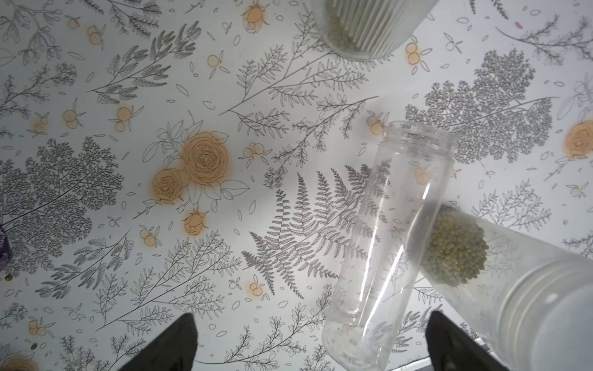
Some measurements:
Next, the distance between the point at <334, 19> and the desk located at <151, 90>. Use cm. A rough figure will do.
Around 16 cm.

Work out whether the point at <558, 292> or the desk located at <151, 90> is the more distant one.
It would be the desk located at <151, 90>.

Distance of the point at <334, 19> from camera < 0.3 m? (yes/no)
Yes.

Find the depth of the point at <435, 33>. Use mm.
Looks like 192 mm.

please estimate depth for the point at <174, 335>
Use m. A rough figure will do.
It's 0.08 m away.

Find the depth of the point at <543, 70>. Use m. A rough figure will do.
Approximately 0.19 m.

